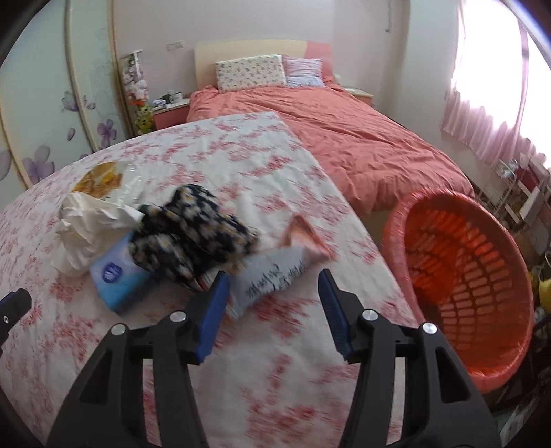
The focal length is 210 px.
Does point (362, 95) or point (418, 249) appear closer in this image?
point (418, 249)

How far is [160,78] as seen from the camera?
165.1 centimetres

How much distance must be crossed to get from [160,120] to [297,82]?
142.1 cm

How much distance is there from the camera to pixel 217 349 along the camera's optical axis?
11.3 cm

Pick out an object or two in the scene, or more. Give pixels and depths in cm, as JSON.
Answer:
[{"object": "big bed", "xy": [362, 145], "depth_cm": 87.4}, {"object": "grey packet", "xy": [272, 276], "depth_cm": 12.6}]

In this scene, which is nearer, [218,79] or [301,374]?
[301,374]

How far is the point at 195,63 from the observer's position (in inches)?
62.66

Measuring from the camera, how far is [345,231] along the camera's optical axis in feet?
0.591

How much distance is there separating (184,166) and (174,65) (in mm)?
2306

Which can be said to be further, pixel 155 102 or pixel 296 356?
pixel 155 102

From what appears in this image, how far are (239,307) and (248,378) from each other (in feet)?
0.150

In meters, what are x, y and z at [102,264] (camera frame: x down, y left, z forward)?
(0.032, 0.140, 0.128)

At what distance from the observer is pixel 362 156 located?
773 millimetres

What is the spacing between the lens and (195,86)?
6.051 feet

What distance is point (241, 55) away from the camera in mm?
1648

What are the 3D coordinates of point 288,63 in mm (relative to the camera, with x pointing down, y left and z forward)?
(-1700, -152, 1754)

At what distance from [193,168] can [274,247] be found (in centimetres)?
16.4

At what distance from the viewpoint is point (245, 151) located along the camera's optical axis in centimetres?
28.2
